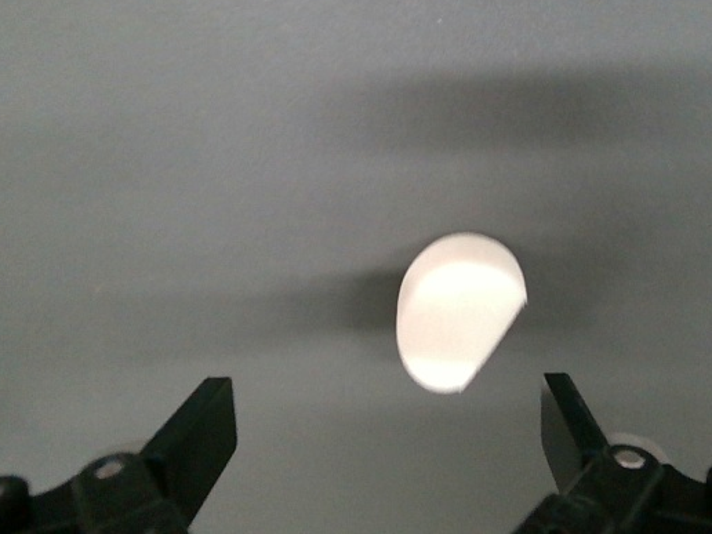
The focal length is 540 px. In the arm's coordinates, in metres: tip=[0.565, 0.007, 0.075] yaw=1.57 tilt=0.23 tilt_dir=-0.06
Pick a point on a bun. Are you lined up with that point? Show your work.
Bun: pixel (458, 312)
Going straight down, the gripper lands at: (399, 319)
Error right in the image: about 0.024 m
Error up in the image: about 0.004 m
Image right, in the arm's axes = (cos(yaw), sin(yaw)) = (cos(1.57), sin(1.57)) = (0.001, 1.000)
Image up, in the arm's axes = (-sin(yaw), cos(yaw)) = (-1.000, 0.001)
Move = error right * image right + error up * image up = 0.024 * (0.001, 1.000) + 0.004 * (-1.000, 0.001) = (-0.004, 0.024) m
New position = tip + move = (0.565, 0.007) + (-0.004, 0.024) = (0.561, 0.031) m
Length of the move = sqrt((-0.004)^2 + 0.024^2) = 0.024 m
Lined up (within 0.02 m)? 0.024 >= 0.02, so no
